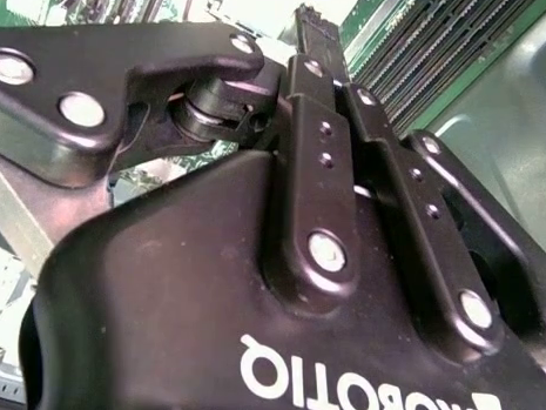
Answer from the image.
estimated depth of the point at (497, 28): 18.8 cm
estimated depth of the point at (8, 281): 25.0 cm
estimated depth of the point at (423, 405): 6.1 cm
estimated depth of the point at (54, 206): 6.8 cm
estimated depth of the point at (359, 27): 19.0 cm
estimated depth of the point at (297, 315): 6.1 cm
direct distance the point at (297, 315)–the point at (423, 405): 2.0 cm
